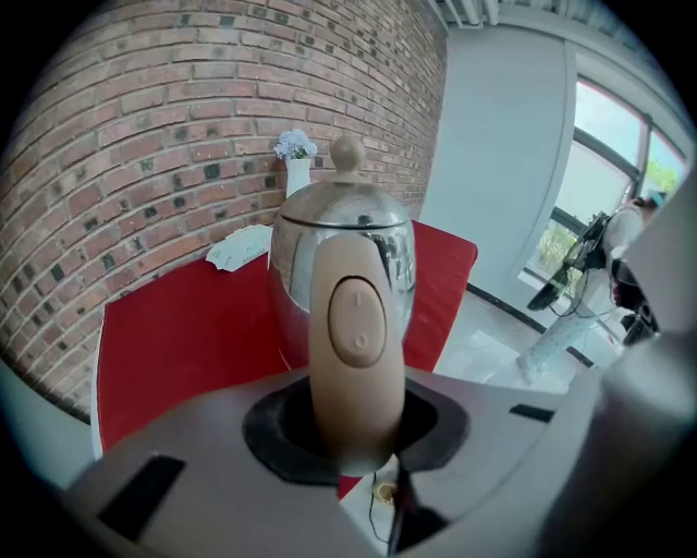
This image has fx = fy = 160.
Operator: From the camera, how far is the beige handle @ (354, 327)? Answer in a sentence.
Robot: I'd estimate 6.6 cm.
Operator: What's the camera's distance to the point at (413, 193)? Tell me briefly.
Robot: Roughly 125.6 cm from the viewpoint.
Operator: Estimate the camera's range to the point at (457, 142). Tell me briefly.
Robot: Depth: 105.2 cm.
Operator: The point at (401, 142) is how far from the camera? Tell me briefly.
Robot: About 83.4 cm from the camera.
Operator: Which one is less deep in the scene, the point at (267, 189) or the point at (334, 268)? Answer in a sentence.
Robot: That's the point at (334, 268).
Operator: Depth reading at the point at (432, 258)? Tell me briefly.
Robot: Roughly 47.9 cm from the viewpoint.
